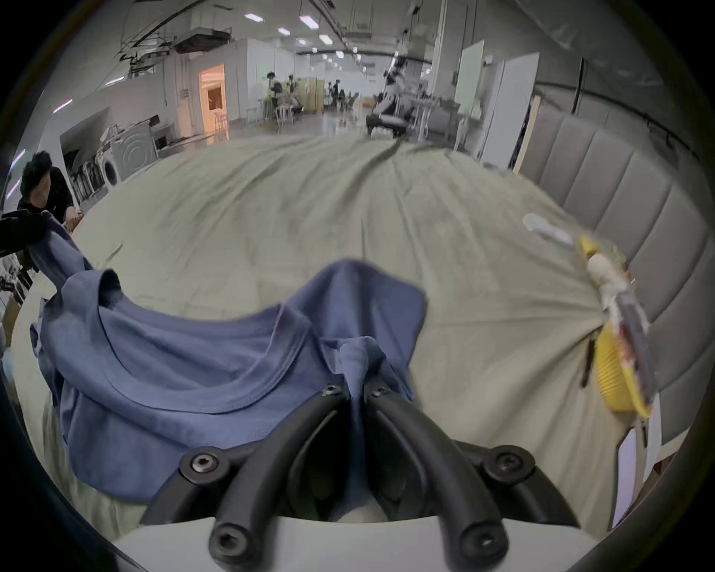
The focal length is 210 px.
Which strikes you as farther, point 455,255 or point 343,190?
point 343,190

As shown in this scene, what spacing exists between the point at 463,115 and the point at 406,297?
376.7cm

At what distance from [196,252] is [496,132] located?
327.1cm

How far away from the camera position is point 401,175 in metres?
0.390

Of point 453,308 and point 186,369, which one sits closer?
point 186,369

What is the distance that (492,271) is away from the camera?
22.4 centimetres

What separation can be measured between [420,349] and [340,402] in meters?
0.096

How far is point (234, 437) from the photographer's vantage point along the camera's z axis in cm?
9.6

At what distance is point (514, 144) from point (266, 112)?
6.078m

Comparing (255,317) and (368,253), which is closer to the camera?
(255,317)

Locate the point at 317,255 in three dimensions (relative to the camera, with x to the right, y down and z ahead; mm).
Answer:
(-41, -32, 214)

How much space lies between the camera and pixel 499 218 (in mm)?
318

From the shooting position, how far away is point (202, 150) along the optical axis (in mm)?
604

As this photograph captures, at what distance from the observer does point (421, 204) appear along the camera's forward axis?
309 mm

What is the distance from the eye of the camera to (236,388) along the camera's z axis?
118mm

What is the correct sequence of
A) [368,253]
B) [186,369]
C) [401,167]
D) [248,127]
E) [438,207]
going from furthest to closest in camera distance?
[248,127] → [401,167] → [438,207] → [368,253] → [186,369]

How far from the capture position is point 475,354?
15.6cm

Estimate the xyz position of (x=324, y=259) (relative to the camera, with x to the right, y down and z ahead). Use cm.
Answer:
(-3.3, -2.6, 21.1)

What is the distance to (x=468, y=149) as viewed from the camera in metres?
2.834

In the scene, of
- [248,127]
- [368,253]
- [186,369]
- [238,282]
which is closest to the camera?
[186,369]

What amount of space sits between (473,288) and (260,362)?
0.209 meters

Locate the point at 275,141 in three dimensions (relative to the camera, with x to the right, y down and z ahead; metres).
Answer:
(-0.276, -0.484, 0.572)

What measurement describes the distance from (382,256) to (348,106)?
717.5cm
